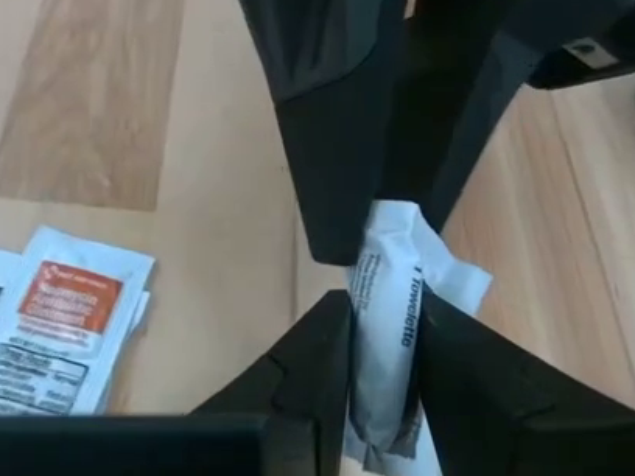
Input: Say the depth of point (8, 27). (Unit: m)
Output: 0.161 m
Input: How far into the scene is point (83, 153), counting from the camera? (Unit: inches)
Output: 5.9 in
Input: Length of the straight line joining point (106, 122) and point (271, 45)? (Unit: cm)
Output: 8.5 cm
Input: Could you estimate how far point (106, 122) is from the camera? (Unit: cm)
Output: 15.6 cm
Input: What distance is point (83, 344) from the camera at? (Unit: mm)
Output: 128 mm
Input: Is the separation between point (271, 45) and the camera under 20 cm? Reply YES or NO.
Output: YES
